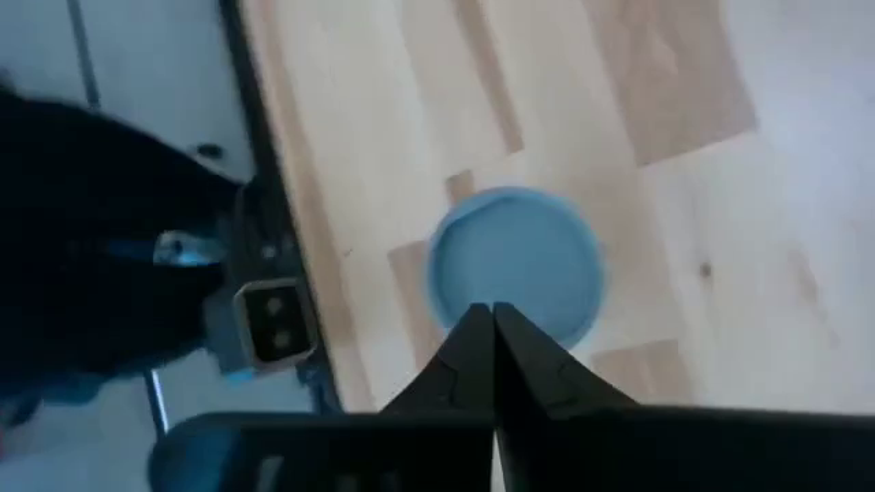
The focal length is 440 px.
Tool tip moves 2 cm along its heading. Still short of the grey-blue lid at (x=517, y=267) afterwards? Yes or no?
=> Yes.
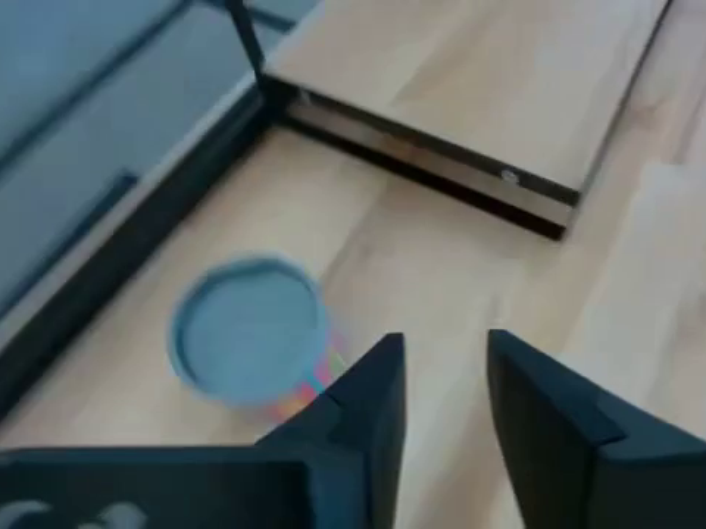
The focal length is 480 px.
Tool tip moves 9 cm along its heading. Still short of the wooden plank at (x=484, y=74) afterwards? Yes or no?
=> Yes.
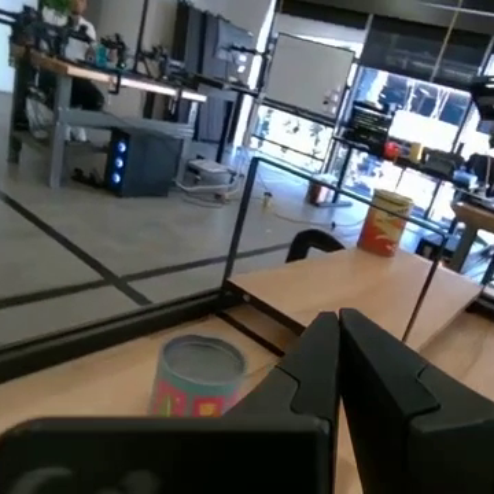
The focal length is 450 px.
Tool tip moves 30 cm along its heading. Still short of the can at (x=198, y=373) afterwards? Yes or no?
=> No.
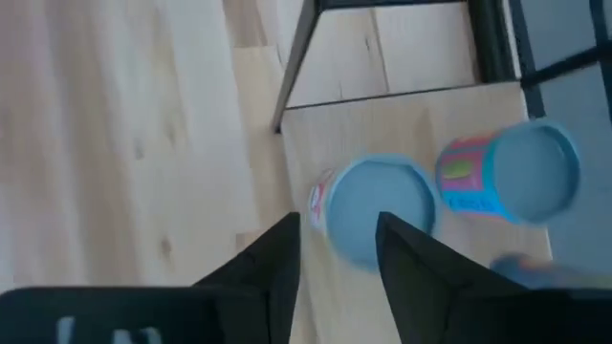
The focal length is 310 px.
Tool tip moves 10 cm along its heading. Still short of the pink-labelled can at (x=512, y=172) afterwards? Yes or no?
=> No.
